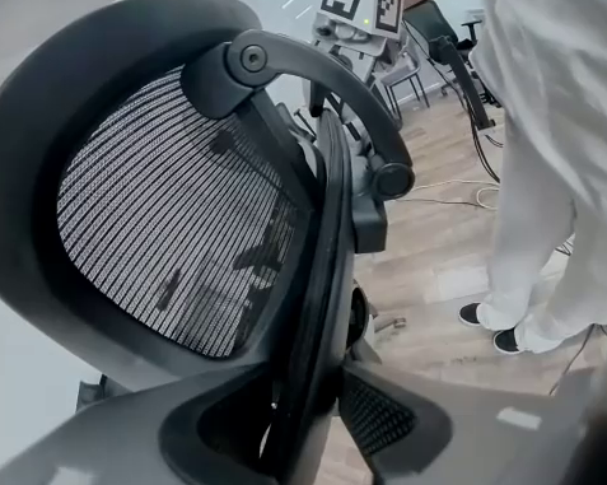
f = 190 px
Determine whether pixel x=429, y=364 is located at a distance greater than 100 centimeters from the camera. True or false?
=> False.
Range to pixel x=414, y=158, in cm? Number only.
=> 140
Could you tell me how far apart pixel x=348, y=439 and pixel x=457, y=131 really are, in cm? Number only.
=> 226
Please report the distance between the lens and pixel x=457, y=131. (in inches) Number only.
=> 49
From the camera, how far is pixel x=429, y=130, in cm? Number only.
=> 147
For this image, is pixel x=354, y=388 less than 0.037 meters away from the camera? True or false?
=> False.
